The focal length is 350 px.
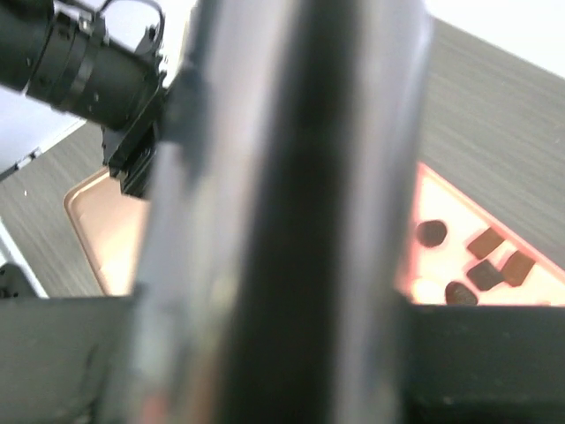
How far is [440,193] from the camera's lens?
1.387 feet

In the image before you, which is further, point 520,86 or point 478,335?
point 520,86

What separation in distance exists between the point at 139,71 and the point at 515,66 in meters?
0.531

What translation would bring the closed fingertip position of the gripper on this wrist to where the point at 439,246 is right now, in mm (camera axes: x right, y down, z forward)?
(181, 23, 246)

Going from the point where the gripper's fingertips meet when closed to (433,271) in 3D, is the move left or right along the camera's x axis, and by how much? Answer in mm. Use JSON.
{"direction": "right", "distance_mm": 169}

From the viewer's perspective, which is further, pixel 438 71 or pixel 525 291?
pixel 438 71

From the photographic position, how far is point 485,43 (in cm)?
52.8

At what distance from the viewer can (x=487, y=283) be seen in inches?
14.32

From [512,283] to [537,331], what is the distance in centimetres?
40.1

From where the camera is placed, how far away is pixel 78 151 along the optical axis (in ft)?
1.673

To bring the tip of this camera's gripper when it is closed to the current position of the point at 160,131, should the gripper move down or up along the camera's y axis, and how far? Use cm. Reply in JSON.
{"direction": "up", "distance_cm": 7.4}

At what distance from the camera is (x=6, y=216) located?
0.471m

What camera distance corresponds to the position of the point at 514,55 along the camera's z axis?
51.3 cm

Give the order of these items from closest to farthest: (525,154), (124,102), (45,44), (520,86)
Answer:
(45,44) < (124,102) < (525,154) < (520,86)

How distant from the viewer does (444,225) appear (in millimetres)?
403

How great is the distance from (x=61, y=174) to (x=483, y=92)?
0.617 m

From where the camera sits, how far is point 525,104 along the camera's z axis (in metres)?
0.473

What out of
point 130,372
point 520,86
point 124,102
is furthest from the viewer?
point 520,86

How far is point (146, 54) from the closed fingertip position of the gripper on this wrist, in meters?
0.174

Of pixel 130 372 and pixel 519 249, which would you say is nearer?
pixel 130 372

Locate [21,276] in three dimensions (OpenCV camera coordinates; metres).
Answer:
(-0.327, 0.080, 0.426)

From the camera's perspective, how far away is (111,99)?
8.58 inches

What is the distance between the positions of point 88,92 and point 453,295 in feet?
1.225

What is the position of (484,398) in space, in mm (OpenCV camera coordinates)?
(17, 16, 29)

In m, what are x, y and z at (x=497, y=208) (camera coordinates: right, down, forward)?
(0.256, -0.003, 0.412)

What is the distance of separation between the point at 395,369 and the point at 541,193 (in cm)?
49.0

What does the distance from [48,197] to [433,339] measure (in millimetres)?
563
